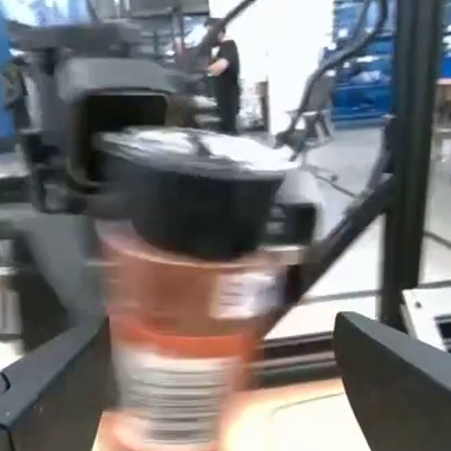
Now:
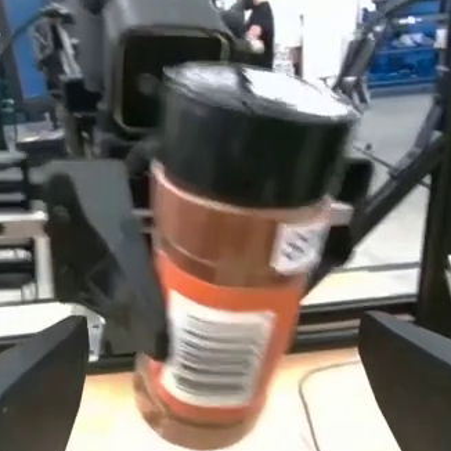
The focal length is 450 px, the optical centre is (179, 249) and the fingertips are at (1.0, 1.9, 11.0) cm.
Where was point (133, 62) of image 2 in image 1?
[87, 122]
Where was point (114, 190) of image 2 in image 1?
[73, 243]
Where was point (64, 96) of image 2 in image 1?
[25, 146]
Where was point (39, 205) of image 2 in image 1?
out of view
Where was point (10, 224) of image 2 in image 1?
out of view
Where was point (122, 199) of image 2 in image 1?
[83, 253]
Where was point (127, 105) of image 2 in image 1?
[84, 161]
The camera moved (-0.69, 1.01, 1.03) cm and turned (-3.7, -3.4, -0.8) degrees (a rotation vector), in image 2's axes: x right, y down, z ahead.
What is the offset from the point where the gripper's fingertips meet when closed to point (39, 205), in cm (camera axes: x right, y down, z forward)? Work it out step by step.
Same point in image 1: out of view, so can't triangulate
Depth by eye ≈ 18.0 cm
Right of the camera = (x - centre x) × depth / focal length = (39 - 179) × 18.0 / 450 = -5.6 cm
Down from the camera = (y - centre y) × depth / focal length = (205 - 249) × 18.0 / 450 = -1.8 cm
Offset = (right, down, depth) - fingertips = (-5.6, -1.8, 18.0) - (1.0, 1.9, 11.0) = (-6.6, -3.7, 7.0) cm
Between the fingers? no
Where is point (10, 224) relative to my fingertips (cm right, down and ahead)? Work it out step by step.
Same point in image 1: out of view, so can't triangulate
Depth by eye ≈ 17.4 cm
Right of the camera = (x - centre x) × depth / focal length = (10 - 179) × 17.4 / 450 = -6.5 cm
Down from the camera = (y - centre y) × depth / focal length = (224 - 249) × 17.4 / 450 = -1.0 cm
Offset = (right, down, depth) - fingertips = (-6.5, -1.0, 17.4) - (1.0, 1.9, 11.0) = (-7.5, -2.9, 6.4) cm
Between the fingers? no
